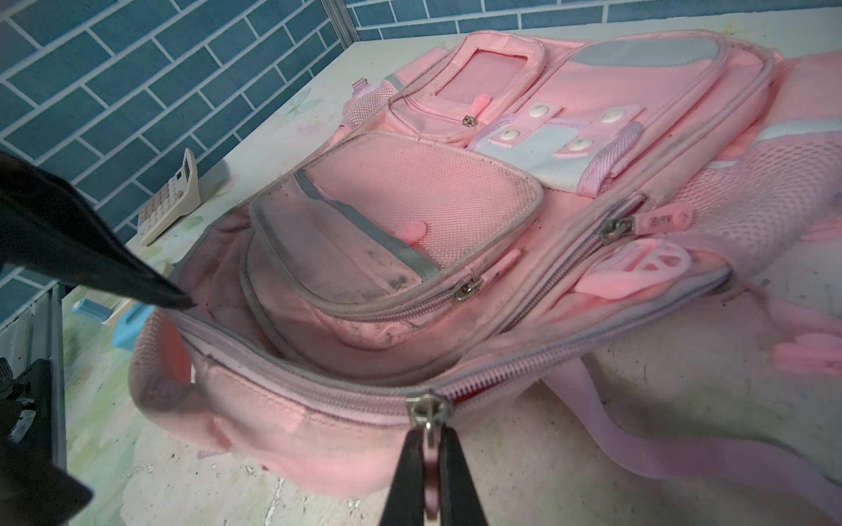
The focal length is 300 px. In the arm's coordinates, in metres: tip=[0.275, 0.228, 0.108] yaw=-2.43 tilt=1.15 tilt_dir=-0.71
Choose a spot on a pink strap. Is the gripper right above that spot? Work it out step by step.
Pink strap: pixel (747, 463)
Going straight down, the gripper lands at: (481, 476)
Offset right in the picture ≈ 0.123 m
Offset up in the picture ≈ 0.000 m
Picture right, in the arm's axes = (cos(yaw), sin(yaw)) = (cos(-2.43), sin(-2.43)) = (-0.757, -0.653)
Picture up, in the arm's axes = (-sin(yaw), cos(yaw)) = (0.653, -0.757)
Move = offset right × picture right + offset up × picture up = 0.123 × (-0.757, -0.653) + 0.000 × (0.653, -0.757) = (-0.093, -0.080) m
New position = tip + move = (0.275, 0.228) + (-0.093, -0.080) = (0.182, 0.148) m
Distance to move = √((-0.093)² + (-0.080)²) = 0.123 m
Lined up (within 0.02 m)? 0.123 ≥ 0.02, so no
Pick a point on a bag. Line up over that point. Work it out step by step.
Bag: pixel (515, 207)
Going straight down, the gripper lands at: (481, 476)
Offset right in the picture ≈ 0.048 m
Offset up in the picture ≈ 0.125 m
Picture right, in the arm's axes = (cos(yaw), sin(yaw)) = (cos(-2.43), sin(-2.43)) = (-0.757, -0.653)
Picture up, in the arm's axes = (-sin(yaw), cos(yaw)) = (0.653, -0.757)
Move = offset right × picture right + offset up × picture up = 0.048 × (-0.757, -0.653) + 0.125 × (0.653, -0.757) = (0.045, -0.126) m
New position = tip + move = (0.275, 0.228) + (0.045, -0.126) = (0.320, 0.102) m
Distance to move = √(0.045² + (-0.126)²) = 0.134 m
Lined up before moving (within 0.02 m)? 0.134 ≥ 0.02, so no
